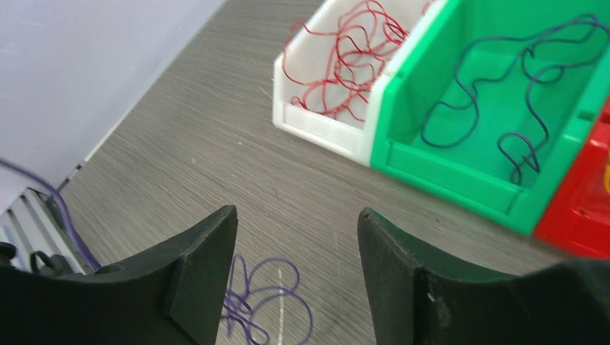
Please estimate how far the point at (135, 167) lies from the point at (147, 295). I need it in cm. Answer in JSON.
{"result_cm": 43.3}
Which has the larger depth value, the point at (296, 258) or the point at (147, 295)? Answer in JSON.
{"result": "point at (296, 258)"}
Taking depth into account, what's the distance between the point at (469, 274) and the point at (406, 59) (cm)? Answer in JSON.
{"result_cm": 20.6}
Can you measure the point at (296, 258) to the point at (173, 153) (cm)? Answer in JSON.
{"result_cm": 24.7}
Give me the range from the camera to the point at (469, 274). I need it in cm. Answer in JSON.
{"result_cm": 6.9}
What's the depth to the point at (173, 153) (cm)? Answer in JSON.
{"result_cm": 42.5}
